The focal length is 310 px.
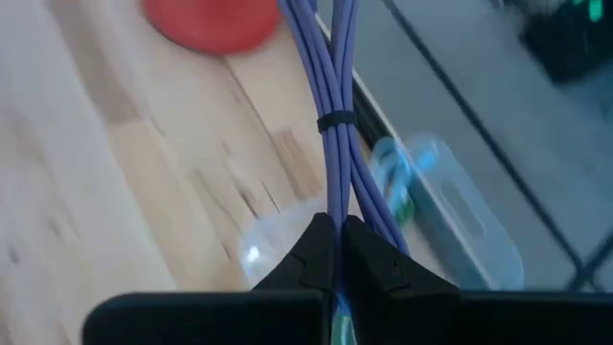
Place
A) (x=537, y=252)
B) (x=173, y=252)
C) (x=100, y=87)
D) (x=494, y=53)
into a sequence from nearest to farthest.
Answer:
(x=173, y=252) < (x=100, y=87) < (x=537, y=252) < (x=494, y=53)

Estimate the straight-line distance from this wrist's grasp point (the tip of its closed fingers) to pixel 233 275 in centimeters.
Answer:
16.9

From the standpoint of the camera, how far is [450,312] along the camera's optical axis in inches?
1.48

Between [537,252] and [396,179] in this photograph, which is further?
[537,252]

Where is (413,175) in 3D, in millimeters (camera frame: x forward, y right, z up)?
(263, 90, -2)

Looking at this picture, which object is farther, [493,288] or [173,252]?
[493,288]

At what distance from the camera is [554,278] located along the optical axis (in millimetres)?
1402

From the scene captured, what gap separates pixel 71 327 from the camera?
0.206 m

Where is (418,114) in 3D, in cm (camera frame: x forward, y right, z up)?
(150.8, 54.3, 28.7)

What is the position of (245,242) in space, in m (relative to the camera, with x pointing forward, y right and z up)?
(0.260, -0.051, -0.058)

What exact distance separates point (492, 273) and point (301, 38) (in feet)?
0.906

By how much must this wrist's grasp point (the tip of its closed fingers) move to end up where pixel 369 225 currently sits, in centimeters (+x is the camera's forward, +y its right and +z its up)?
(-0.5, 1.0, 0.1)

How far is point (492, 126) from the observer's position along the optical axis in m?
1.653

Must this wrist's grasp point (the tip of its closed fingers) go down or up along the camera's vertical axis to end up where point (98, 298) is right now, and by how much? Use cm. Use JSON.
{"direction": "down", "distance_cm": 6.9}

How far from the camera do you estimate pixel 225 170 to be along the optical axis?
277 millimetres

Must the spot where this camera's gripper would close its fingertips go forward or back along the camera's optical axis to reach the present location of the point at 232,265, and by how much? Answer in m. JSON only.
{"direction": "forward", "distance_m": 0.142}

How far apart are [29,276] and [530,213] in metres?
1.830

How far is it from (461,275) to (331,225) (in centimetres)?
25.6

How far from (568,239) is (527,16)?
159.3 centimetres

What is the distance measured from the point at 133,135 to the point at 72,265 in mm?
109

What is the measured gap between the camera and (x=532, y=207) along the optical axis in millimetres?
1524

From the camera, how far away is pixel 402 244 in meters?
0.104

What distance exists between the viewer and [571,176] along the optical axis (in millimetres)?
1701

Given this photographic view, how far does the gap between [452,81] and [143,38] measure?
1716 mm

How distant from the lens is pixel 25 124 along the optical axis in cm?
24.0

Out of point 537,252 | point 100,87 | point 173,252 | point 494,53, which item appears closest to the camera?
point 173,252

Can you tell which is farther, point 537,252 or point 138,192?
point 537,252
